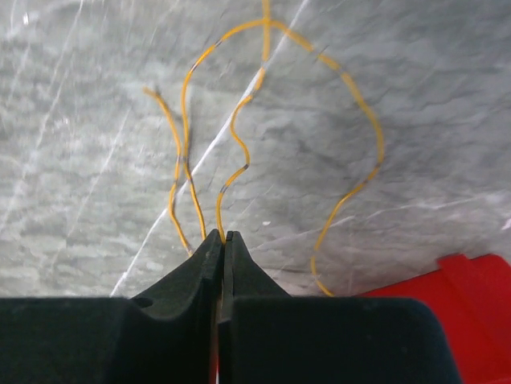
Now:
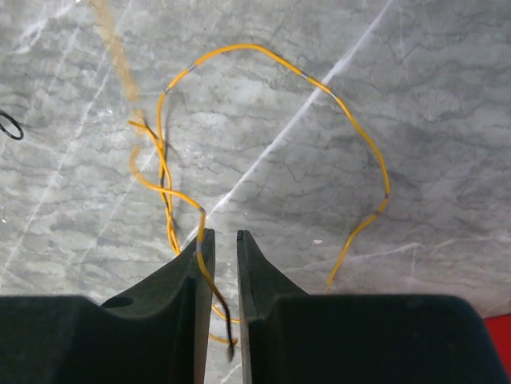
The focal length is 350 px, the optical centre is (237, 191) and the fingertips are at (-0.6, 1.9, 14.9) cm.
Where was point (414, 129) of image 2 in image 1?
[335, 116]
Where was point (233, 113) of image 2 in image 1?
[178, 115]
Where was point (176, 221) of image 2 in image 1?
[138, 217]
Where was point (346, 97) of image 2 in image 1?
[274, 93]
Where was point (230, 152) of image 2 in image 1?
[179, 149]
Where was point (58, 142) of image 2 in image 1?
[20, 152]
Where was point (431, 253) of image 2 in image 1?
[364, 223]
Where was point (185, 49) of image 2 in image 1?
[129, 61]
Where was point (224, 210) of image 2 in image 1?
[180, 202]
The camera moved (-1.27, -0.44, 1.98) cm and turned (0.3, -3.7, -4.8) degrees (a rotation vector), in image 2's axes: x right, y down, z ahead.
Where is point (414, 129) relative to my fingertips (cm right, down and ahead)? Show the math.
In image 1: (335, 116)
Lens distortion: small
Without the rotation = (335, 116) rotated by (-0.3, 3.7, 4.8) degrees = (366, 126)
Parallax in x = 366 − 414 = -48 px
Pixels from centre = 366 − 237 = 129 px
Depth = (focal length × move right − pixels from centre × move ahead) ÷ parallax = (350 × (-1.27) − 129 × 1.98) ÷ (-48) = (-444.5 − 255.42) ÷ (-48) = -699.92 ÷ (-48) = 14.6 cm
Right of the camera = (x − centre x) × depth ÷ focal length = (414 − 237) × 14.6 ÷ 350 = 7.4 cm
Down from the camera = (y − centre y) × depth ÷ focal length = (129 − 191) × 14.6 ÷ 350 = -2.6 cm
From the fingertips = (right, down, depth) − fingertips = (7.4, -2.6, 14.6) − (-0.6, 1.9, 14.9) = (8.0, -4.5, -0.3) cm
Would the fingertips close on that exact spot? no
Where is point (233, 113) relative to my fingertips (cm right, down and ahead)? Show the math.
In image 1: (178, 115)
Lens distortion: small
Without the rotation = (178, 115) rotated by (-0.3, 3.7, 4.8) degrees = (207, 114)
Parallax in x = 207 − 233 = -26 px
Pixels from centre = 207 − 237 = -30 px
Depth = (focal length × move right − pixels from centre × move ahead) ÷ parallax = (350 × (-1.27) − (-30) × 1.98) ÷ (-26) = (-444.5 − (-59.4)) ÷ (-26) = -385.1 ÷ (-26) = 14.8 cm
Right of the camera = (x − centre x) × depth ÷ focal length = (233 − 237) × 14.8 ÷ 350 = -0.2 cm
Down from the camera = (y − centre y) × depth ÷ focal length = (113 − 191) × 14.8 ÷ 350 = -3.3 cm
From the fingertips = (right, down, depth) − fingertips = (-0.2, -3.3, 14.8) − (-0.6, 1.9, 14.9) = (0.4, -5.2, -0.1) cm
Would the fingertips close on that exact spot? no
